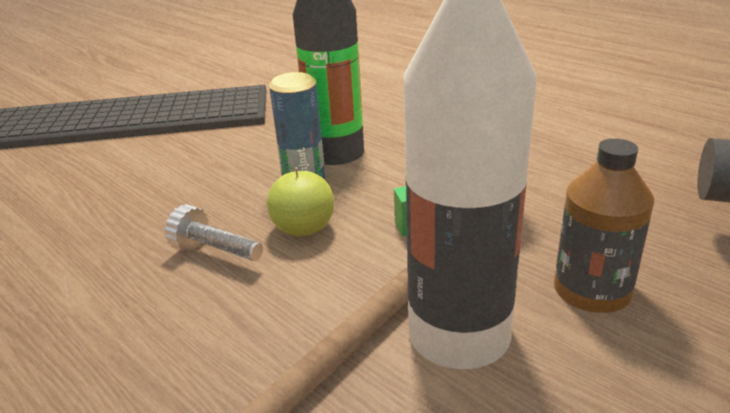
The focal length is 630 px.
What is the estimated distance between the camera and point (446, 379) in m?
0.500

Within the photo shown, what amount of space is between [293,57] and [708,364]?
892mm

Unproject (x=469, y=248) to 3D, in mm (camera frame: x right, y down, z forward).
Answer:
(74, 29, 443)

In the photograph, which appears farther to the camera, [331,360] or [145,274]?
[145,274]

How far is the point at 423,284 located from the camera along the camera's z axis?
480 mm

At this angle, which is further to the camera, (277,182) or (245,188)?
(245,188)

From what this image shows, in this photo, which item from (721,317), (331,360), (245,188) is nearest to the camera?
(331,360)

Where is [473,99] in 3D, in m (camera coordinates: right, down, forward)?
(0.067, -0.066, 0.384)

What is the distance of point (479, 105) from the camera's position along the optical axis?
1.265ft

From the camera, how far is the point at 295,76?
71.5 centimetres

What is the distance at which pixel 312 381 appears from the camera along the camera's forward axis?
0.482 metres

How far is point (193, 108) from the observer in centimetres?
95.4

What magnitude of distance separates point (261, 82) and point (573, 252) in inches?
27.35

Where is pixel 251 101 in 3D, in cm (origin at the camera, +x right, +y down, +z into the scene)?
(-17.4, -16.2, 96.5)

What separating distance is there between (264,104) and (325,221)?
1.197 ft

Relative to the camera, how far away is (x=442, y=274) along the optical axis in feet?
1.516

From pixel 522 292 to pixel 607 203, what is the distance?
0.125 meters

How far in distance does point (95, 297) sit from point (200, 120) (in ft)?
1.245

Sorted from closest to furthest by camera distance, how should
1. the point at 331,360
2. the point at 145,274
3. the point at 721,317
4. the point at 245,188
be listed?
the point at 331,360 → the point at 721,317 → the point at 145,274 → the point at 245,188

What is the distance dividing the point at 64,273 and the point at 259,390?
0.912ft

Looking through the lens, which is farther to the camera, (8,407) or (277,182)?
(277,182)

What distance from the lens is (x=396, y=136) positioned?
874mm

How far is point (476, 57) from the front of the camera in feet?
1.253
